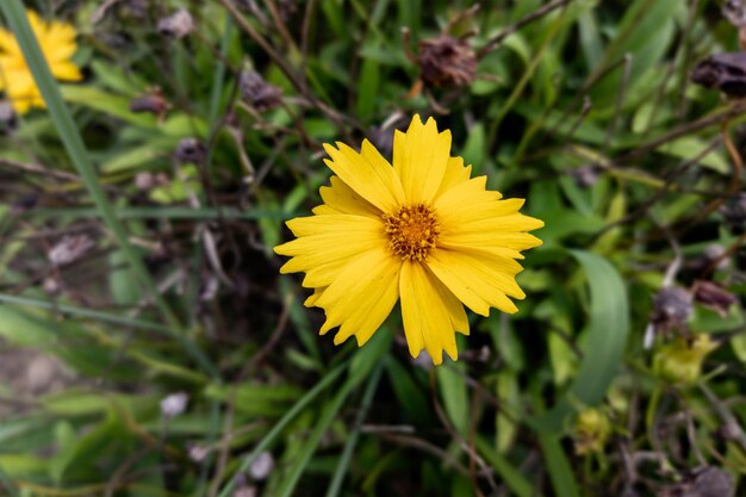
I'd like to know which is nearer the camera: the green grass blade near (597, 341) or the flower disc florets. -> the flower disc florets
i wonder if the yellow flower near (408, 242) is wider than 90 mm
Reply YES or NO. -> NO
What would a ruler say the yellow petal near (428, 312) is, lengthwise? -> roughly 21 mm
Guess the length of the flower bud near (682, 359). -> roughly 17 mm
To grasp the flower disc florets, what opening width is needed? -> roughly 12 mm
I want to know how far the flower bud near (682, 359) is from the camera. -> roughly 212 mm
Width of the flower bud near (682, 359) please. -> roughly 12 mm
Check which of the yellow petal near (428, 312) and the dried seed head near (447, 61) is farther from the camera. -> the dried seed head
